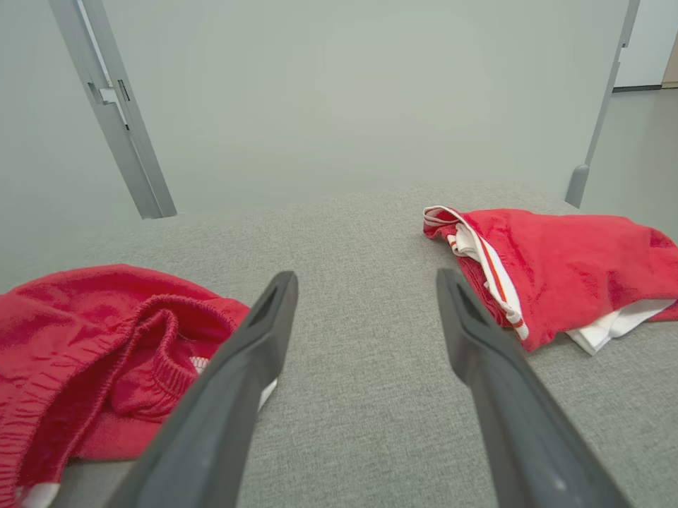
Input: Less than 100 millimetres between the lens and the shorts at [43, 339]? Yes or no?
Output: No.
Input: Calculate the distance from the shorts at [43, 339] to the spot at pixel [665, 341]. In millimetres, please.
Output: 380 millimetres.
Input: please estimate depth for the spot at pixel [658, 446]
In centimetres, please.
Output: 16.7 centimetres.
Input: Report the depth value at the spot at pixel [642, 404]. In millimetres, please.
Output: 185 millimetres.
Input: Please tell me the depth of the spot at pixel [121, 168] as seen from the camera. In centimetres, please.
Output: 69.2 centimetres.
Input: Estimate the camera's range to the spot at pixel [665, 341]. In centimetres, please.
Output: 22.1 centimetres.
